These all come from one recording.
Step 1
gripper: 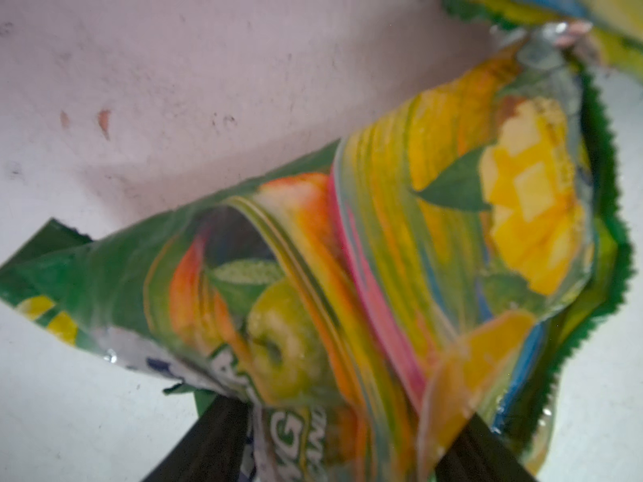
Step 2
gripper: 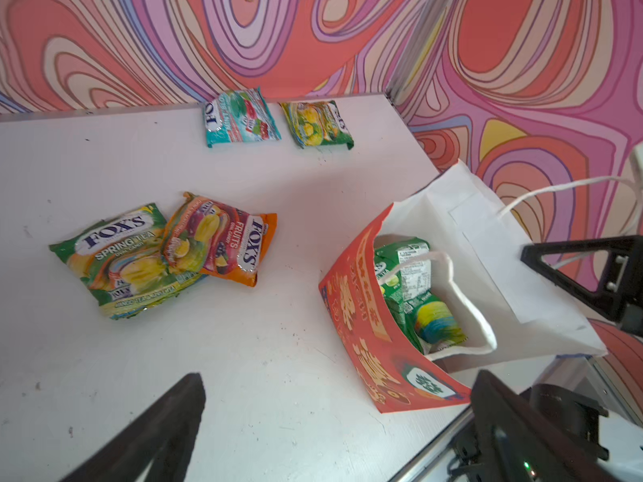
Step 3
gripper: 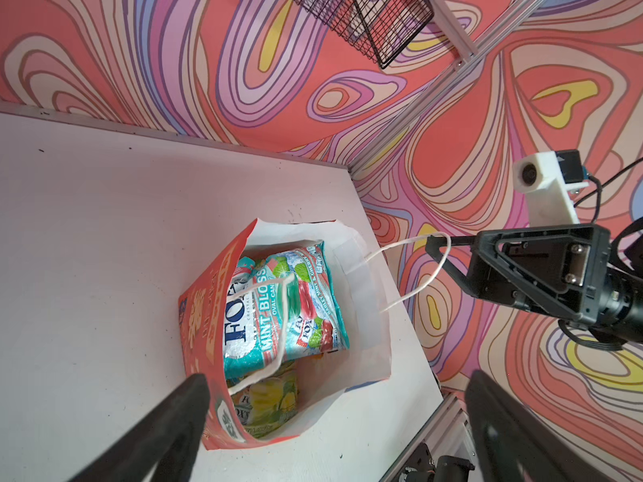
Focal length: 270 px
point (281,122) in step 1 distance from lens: 3 inches
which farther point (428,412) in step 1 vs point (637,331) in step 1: point (637,331) in step 1
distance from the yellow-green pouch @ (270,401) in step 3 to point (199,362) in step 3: 4 inches
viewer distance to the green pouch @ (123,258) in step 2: 15 inches
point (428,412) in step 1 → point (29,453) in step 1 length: 6 inches
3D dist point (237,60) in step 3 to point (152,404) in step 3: 21 inches
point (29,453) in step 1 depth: 5 inches
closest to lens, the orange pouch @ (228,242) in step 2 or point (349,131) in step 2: the orange pouch @ (228,242) in step 2
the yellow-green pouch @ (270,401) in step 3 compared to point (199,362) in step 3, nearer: point (199,362) in step 3
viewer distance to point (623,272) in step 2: 8 inches
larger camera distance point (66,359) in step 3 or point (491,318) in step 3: point (491,318) in step 3
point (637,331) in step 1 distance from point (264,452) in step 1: 5 inches
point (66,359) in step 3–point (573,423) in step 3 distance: 36 inches
